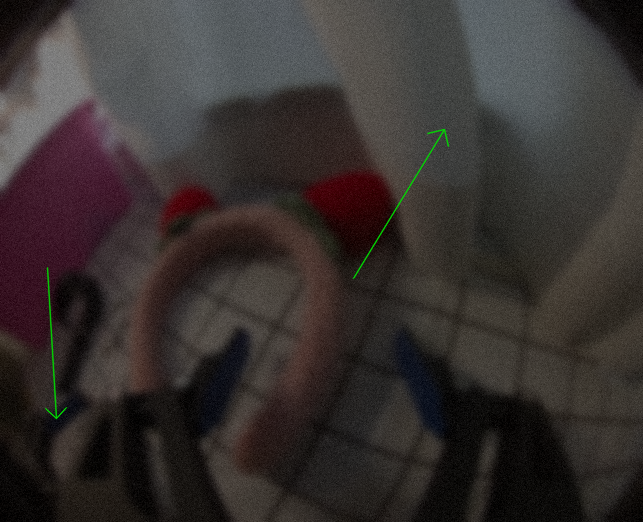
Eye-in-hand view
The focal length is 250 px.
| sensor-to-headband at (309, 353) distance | 0.097 metres |
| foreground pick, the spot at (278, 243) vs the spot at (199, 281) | The spot at (278, 243) |
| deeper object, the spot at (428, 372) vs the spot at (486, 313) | The spot at (486, 313) |
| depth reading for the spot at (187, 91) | 0.149 metres |
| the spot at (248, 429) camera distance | 0.086 metres |
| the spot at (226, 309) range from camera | 0.150 metres |
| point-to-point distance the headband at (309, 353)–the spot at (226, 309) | 0.078 metres |
